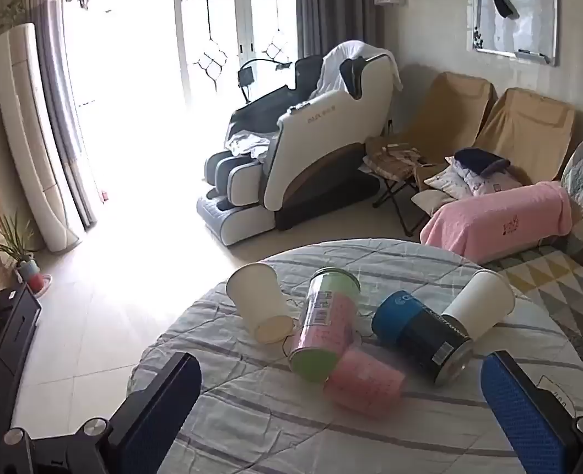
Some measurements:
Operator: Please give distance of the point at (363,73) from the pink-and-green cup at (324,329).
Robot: 1.83 m
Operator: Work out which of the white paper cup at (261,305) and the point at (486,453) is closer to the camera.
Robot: the point at (486,453)
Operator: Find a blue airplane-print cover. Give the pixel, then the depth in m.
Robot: blue airplane-print cover not visible
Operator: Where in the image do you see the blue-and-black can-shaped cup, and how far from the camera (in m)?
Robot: (424,338), 0.33 m
